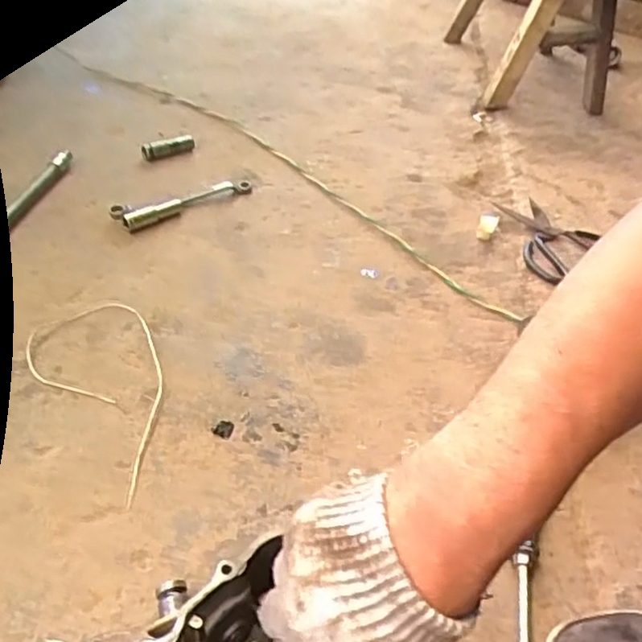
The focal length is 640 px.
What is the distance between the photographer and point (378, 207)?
890mm

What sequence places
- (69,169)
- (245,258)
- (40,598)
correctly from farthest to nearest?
1. (69,169)
2. (245,258)
3. (40,598)

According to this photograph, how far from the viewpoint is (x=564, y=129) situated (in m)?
1.185

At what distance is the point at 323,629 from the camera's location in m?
0.301

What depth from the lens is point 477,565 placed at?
0.975 ft

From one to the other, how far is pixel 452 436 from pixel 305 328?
38.7 cm

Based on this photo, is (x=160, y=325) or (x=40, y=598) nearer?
(x=40, y=598)

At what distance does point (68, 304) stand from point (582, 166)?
2.833ft

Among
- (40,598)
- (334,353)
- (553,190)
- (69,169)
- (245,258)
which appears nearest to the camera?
(40,598)

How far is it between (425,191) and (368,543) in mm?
703

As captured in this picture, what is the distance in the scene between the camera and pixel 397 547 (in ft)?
0.993

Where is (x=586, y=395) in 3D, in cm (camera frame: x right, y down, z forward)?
(12.8, 3.6, 30.8)

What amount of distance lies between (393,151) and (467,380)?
48.7cm

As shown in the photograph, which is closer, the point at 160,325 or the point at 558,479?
the point at 558,479

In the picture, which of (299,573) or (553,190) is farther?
(553,190)

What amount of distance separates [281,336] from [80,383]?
20.6 cm

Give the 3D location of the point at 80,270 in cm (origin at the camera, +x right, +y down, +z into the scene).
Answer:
(-27.7, -5.8, 73.3)

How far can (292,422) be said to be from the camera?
0.599 m

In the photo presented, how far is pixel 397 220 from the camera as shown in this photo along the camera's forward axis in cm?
87.1

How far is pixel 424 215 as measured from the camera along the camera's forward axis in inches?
34.91

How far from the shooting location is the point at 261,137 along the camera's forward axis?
1.008 m

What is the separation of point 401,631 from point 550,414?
123mm

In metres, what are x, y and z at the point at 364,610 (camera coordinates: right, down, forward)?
(0.020, 0.135, 0.298)
